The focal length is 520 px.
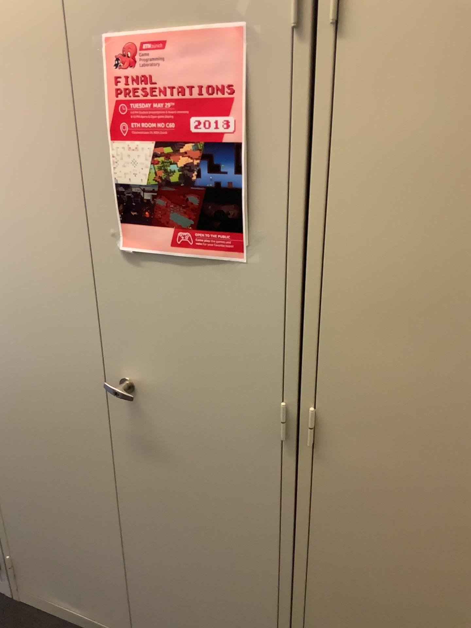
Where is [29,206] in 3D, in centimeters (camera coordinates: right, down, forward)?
(-48, -24, 123)

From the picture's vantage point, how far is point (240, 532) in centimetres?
129

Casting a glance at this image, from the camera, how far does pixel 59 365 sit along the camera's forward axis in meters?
1.37

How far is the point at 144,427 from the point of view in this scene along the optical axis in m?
1.31

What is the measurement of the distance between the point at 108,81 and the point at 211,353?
0.60m

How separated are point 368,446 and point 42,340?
33.7 inches

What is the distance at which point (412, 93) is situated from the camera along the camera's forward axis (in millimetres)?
827

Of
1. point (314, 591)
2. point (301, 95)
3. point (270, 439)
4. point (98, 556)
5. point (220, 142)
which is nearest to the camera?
point (301, 95)

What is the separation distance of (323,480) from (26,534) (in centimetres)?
108

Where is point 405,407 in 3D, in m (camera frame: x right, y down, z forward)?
(0.33, 0.19, 1.00)

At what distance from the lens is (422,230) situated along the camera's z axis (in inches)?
34.9

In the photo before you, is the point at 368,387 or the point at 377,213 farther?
the point at 368,387

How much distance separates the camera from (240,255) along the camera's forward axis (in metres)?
1.04

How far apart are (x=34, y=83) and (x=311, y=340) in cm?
80

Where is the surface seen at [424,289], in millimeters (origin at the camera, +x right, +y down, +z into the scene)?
(335, -31, 917)

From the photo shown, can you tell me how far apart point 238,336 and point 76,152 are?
0.53 metres

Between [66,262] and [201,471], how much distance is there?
0.60 metres

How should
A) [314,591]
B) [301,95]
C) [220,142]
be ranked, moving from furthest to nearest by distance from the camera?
[314,591], [220,142], [301,95]

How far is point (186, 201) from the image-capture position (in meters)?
1.04

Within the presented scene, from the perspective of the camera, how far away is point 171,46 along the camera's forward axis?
0.95 metres

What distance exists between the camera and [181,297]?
3.71 ft

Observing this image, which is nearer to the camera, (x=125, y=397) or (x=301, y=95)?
(x=301, y=95)

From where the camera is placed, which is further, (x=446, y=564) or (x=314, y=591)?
(x=314, y=591)
